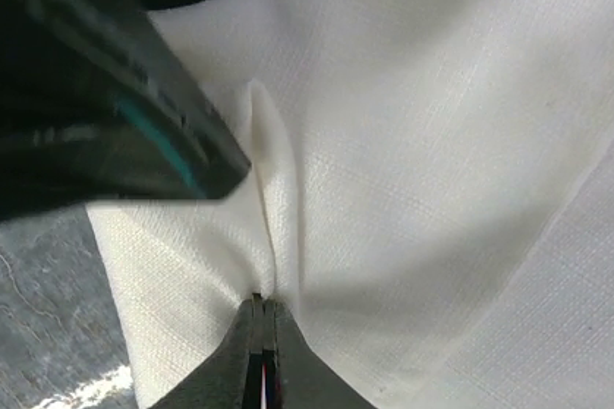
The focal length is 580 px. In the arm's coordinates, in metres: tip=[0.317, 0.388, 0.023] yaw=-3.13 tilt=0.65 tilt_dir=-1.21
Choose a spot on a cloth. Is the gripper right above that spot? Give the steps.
Cloth: pixel (482, 96)
Where the gripper would land: (268, 311)
Error right in the picture ≈ 0.050 m
Error up in the picture ≈ 0.055 m
Picture right, in the arm's axes = (cos(yaw), sin(yaw)) = (cos(-3.13), sin(-3.13)) = (-1.000, -0.012)
Picture up, in the arm's axes = (-sin(yaw), cos(yaw)) = (0.012, -1.000)
Move = error right × picture right + error up × picture up = 0.050 × (-1.000, -0.012) + 0.055 × (0.012, -1.000) = (-0.049, -0.056) m
New position = tip + move = (0.317, 0.388) + (-0.049, -0.056) = (0.268, 0.332) m
Distance to move = √((-0.049)² + (-0.056)²) = 0.074 m
Lined up (within 0.02 m)? 0.074 ≥ 0.02, so no
